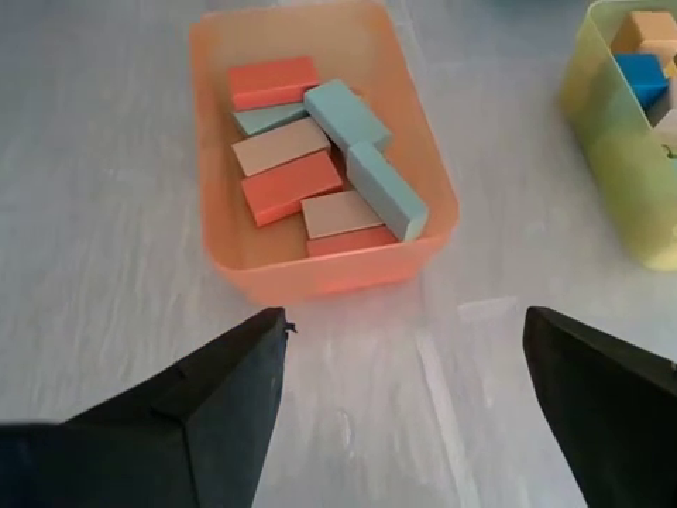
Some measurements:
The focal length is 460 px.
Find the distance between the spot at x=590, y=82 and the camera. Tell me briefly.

From where the picture was taken, the spot at x=590, y=82 is about 308 mm away.

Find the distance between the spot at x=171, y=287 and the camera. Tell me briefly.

From where the picture was taken, the spot at x=171, y=287 is about 281 mm away.

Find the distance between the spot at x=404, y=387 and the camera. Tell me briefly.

From where the picture was taken, the spot at x=404, y=387 is about 254 mm away.

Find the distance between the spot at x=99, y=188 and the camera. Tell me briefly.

From where the picture was taken, the spot at x=99, y=188 is about 312 mm away.

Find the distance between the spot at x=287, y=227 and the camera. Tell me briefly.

From where the picture was taken, the spot at x=287, y=227 is about 295 mm away.

